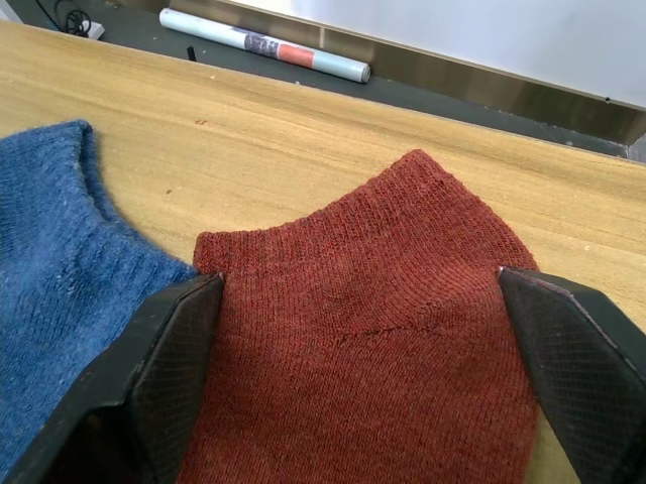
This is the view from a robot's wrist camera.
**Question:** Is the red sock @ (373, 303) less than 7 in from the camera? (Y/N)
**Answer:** Y.

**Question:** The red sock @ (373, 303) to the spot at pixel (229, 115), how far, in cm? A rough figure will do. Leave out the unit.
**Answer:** 9

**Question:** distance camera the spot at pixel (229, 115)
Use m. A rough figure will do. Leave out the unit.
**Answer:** 0.15

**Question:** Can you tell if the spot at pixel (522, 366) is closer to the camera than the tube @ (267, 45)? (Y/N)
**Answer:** Y.

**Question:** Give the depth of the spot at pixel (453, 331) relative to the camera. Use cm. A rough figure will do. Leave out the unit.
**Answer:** 10

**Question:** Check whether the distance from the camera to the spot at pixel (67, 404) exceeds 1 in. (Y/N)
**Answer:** Y.

